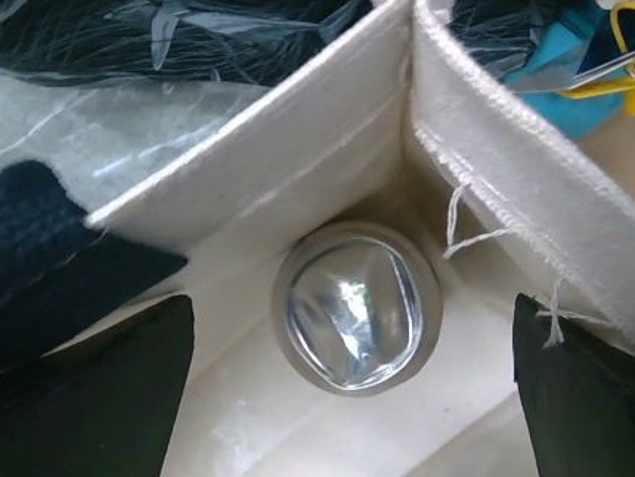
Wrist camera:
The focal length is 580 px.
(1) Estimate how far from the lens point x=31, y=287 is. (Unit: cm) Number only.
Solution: 7.4
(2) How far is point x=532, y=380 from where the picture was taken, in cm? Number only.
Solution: 12.6
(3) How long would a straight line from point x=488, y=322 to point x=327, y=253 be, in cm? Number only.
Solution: 17.2
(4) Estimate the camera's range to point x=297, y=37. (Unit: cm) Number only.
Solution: 27.5
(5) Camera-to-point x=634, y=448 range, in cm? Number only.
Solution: 7.5
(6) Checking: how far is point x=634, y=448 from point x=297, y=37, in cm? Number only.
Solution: 24.1
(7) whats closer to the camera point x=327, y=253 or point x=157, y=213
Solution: point x=157, y=213
